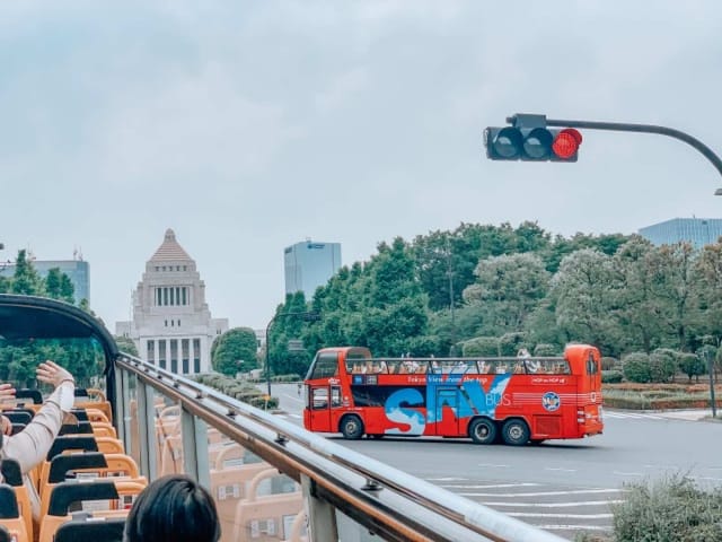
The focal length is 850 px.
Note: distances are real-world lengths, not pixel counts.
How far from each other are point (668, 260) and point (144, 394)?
42.7 meters

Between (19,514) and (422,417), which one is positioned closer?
(19,514)

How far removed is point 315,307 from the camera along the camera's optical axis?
72625mm

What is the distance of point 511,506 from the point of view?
15.5 meters

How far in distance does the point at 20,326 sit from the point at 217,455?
6.51m

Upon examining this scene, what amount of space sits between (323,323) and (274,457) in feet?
202

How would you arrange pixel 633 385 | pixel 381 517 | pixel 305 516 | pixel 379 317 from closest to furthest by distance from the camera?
1. pixel 381 517
2. pixel 305 516
3. pixel 633 385
4. pixel 379 317

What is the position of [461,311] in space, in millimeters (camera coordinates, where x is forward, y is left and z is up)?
(61656, -7319, -2903)

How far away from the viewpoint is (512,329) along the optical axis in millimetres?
58656

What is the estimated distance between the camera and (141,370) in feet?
19.8

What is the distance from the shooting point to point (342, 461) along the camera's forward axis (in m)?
1.97

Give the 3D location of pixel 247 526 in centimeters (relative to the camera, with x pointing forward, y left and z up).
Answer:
(280, 37, -84)

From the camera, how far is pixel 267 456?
2486 mm

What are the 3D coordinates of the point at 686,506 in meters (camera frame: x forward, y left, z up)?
(9.70, -3.71, -2.68)

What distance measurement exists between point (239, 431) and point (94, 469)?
7.25 ft

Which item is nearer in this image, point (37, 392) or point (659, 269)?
point (37, 392)

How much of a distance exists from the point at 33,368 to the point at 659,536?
7.29m

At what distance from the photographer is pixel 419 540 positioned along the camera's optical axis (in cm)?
149

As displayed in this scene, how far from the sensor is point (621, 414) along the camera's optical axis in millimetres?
37875

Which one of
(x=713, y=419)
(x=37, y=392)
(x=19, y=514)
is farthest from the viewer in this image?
(x=713, y=419)

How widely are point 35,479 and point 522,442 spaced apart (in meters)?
21.9

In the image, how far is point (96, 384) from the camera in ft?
32.9

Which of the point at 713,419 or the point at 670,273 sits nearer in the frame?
the point at 713,419
